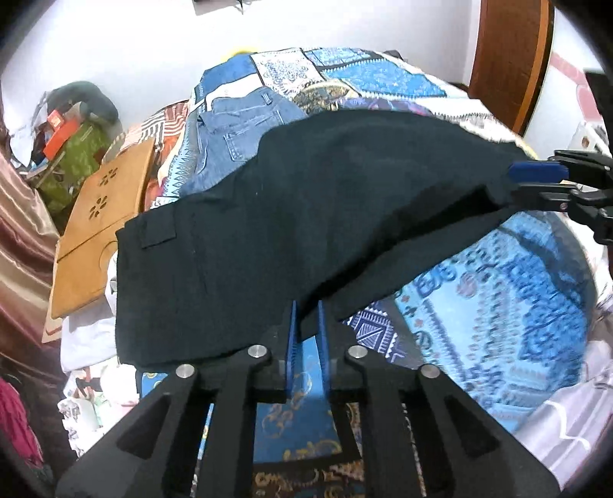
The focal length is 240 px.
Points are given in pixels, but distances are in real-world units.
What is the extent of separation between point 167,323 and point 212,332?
4.9 cm

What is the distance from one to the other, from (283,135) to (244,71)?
1.671 feet

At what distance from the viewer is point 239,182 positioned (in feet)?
0.821

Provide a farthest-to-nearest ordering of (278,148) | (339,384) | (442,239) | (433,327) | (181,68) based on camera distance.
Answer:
(181,68), (278,148), (442,239), (433,327), (339,384)

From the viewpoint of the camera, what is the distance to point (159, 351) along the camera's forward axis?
15.4 cm

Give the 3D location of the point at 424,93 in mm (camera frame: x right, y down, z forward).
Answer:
(278, -368, 425)

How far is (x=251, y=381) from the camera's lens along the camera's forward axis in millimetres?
67

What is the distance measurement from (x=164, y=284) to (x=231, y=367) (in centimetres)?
16.7

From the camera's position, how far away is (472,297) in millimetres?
105

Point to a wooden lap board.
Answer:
[99,214]

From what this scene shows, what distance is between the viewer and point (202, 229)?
0.754 feet

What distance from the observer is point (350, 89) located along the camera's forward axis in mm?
387

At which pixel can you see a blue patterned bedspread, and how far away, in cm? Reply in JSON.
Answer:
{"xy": [498, 306], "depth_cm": 9.5}

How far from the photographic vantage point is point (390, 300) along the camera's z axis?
125 mm

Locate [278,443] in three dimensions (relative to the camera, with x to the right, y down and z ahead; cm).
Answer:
(-1.6, 10.4, 9.3)

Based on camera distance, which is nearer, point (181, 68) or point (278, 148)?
point (278, 148)

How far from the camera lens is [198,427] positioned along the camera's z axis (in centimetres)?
5.2

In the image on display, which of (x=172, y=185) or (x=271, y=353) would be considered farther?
(x=172, y=185)

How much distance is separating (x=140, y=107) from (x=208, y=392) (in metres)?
1.711
